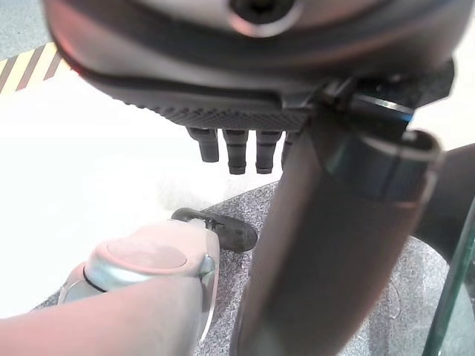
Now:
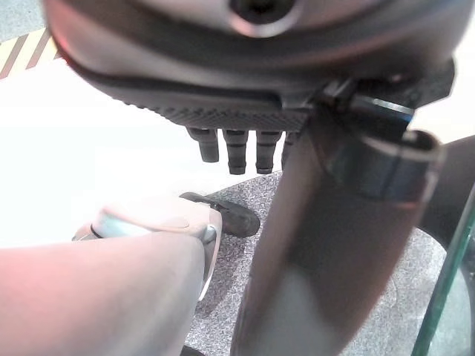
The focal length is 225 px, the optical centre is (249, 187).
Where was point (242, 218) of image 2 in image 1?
[238, 232]
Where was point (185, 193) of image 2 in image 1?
[180, 209]
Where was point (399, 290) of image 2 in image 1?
[403, 299]
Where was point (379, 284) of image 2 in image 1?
on the gripper
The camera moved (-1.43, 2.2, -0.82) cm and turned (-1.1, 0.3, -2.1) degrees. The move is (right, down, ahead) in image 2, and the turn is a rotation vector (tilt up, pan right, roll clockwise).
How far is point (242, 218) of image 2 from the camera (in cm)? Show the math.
Match in image 1: (238, 232)
Lens distortion: small
Corrected for the turn = (238, 232) rotated by (1.1, -0.3, 2.1) degrees = (235, 227)
Disparity in y = 227 - 218 = 9 px, too small to triangulate
Depth by eye ~ 53.9 cm
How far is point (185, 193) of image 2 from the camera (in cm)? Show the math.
Match in image 1: (180, 209)
Lens distortion: small
Corrected for the turn = (180, 209) rotated by (1.1, -0.3, 2.1) degrees = (178, 202)
Disparity in y = 202 - 193 = 9 px, too small to triangulate
Depth by eye ~ 54.5 cm
